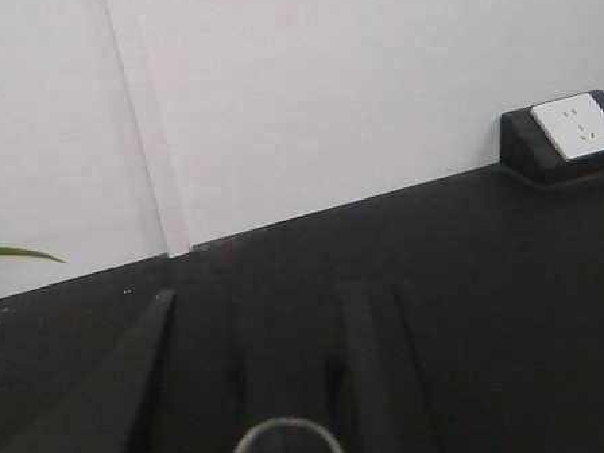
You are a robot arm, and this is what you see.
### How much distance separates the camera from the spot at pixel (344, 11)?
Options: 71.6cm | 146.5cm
71.6cm

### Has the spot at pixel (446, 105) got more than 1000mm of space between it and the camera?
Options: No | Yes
No

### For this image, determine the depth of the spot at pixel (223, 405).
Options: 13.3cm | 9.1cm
9.1cm

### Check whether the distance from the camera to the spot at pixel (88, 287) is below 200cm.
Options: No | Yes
Yes

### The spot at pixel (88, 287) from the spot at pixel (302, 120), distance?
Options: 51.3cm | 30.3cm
30.3cm

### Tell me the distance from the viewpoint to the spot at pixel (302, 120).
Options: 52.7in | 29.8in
29.8in

